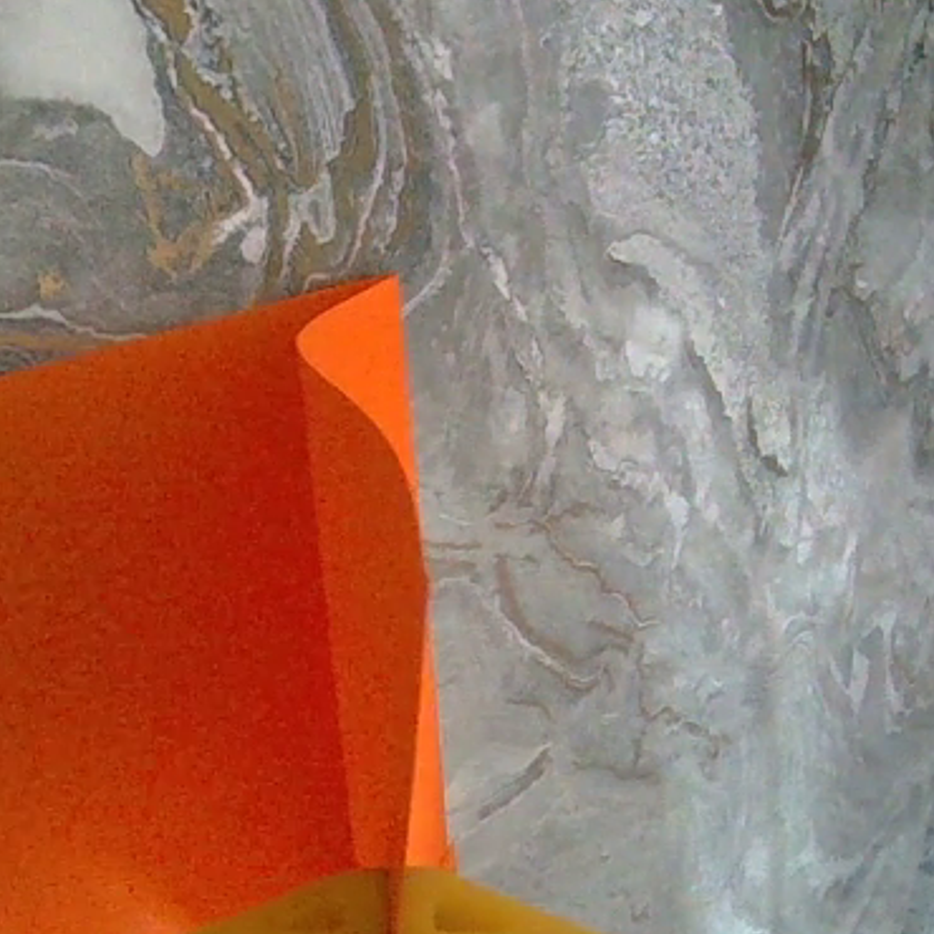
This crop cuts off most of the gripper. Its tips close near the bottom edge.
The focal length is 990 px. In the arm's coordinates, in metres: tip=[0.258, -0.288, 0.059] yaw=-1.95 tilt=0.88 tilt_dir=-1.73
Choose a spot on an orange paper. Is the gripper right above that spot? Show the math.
Orange paper: at (36, 665)
Where the gripper would land: (150, 801)
Gap right in the picture ~ -0.013 m
Gap up in the picture ~ 0.021 m
Picture right, in the arm's axes = (cos(yaw), sin(yaw)) = (cos(-1.95), sin(-1.95)) = (-0.370, -0.929)
Picture up, in the arm's axes = (-sin(yaw), cos(yaw)) = (0.929, -0.370)
Move = gap right * picture right + gap up * picture up = -0.013 * (-0.370, -0.929) + 0.021 * (0.929, -0.370) = (0.024, 0.004) m
New position = tip + move = (0.258, -0.288) + (0.024, 0.004) = (0.282, -0.284) m
Distance to move = sqrt(0.024**2 + 0.004**2) = 0.024 m
Lined up (within 0.02 m)? 0.024 >= 0.02, so no
